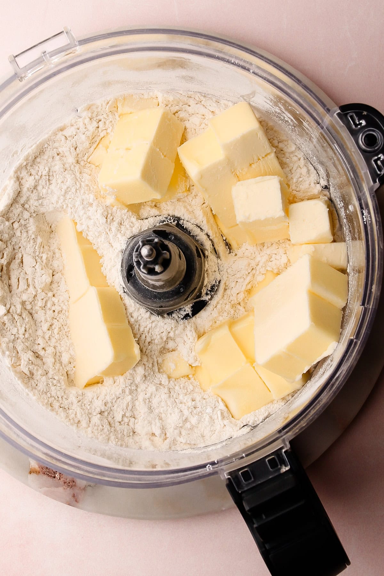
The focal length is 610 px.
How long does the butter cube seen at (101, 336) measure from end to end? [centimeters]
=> 4.3 centimeters
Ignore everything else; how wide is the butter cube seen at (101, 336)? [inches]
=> 1.1 inches
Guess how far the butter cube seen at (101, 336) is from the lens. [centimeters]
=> 28.2 centimeters
